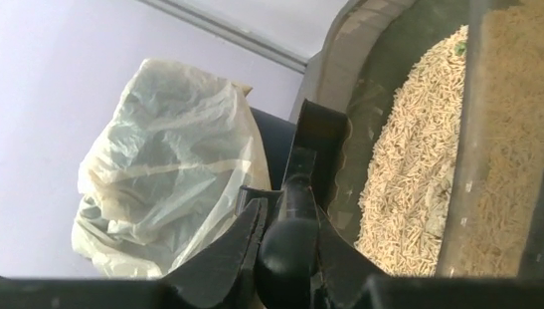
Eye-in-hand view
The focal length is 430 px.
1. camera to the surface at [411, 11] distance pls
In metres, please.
It's about 0.362 metres away.
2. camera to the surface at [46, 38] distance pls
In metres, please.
It's about 0.864 metres away.
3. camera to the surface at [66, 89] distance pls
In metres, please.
It's about 0.871 metres away.
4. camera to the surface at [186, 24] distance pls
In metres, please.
It's about 0.935 metres away.
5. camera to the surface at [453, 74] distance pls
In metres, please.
It's about 0.357 metres away.
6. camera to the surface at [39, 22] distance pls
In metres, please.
It's about 0.862 metres away.
